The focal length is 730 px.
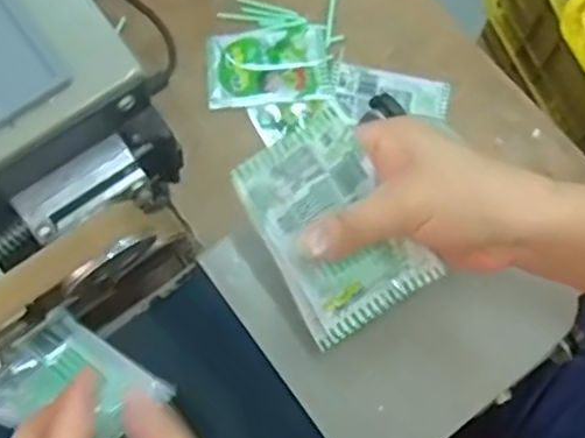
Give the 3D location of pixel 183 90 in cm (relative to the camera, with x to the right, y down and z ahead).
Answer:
(-8.9, -10.5, 59.2)

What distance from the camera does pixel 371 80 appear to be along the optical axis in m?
0.607

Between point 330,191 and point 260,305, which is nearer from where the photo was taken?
point 330,191

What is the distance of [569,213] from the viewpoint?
32.0 centimetres

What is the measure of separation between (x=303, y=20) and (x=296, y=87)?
63 millimetres

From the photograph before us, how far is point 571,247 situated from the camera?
12.84 inches

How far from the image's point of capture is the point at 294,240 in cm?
34.9

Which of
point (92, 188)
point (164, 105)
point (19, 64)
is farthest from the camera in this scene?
point (164, 105)

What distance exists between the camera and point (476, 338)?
1.345 feet

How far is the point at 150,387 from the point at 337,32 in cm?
39.5

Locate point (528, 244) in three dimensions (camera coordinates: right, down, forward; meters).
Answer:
(0.106, 0.011, 0.327)

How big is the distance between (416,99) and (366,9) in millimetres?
98

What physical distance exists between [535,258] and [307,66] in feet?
1.057

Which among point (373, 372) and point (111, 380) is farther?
point (373, 372)

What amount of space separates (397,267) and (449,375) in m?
0.082

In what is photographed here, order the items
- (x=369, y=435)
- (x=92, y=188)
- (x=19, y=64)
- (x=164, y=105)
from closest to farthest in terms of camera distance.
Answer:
1. (x=19, y=64)
2. (x=92, y=188)
3. (x=369, y=435)
4. (x=164, y=105)

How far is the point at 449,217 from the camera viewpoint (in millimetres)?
324

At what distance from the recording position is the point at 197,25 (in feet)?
2.040

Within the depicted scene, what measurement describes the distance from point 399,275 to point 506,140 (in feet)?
0.927

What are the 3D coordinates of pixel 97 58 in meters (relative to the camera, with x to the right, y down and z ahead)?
(-0.077, -0.064, 0.287)

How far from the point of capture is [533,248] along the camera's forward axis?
0.328m

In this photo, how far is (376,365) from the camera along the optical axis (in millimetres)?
388

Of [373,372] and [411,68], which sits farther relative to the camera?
[411,68]
